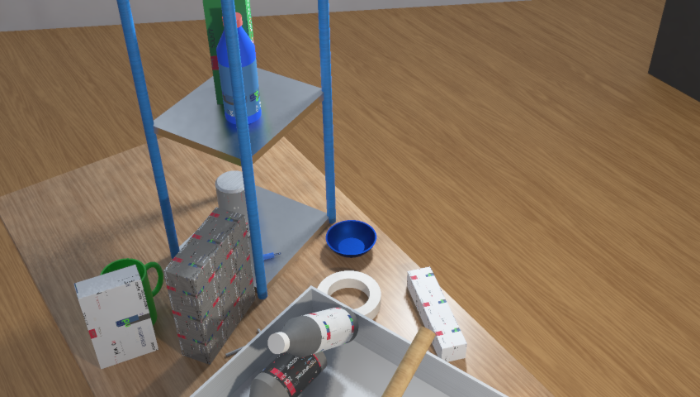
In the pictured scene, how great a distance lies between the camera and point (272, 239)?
1.599 m

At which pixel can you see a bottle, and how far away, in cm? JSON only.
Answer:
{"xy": [315, 332], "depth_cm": 124.4}

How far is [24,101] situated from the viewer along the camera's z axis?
3.314 metres

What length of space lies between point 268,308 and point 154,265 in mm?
213

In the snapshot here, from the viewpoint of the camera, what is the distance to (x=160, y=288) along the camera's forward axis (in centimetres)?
148.2

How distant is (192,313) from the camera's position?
4.317 ft

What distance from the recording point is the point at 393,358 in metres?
1.374

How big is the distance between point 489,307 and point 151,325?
130.3cm

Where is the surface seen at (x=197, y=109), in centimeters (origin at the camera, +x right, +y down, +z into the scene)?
(-26.0, -15.2, 142.2)

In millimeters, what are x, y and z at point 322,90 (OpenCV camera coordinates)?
(-48, -189, 1457)

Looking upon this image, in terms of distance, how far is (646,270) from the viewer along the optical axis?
100.35 inches

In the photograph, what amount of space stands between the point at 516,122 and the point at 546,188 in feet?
1.283

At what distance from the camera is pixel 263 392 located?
4.165ft

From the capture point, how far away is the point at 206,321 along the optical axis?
1.335 meters

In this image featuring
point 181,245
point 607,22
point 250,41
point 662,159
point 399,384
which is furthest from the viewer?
point 607,22

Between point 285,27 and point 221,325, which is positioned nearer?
point 221,325

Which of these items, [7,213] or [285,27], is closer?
[7,213]

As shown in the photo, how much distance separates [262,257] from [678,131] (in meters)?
2.180
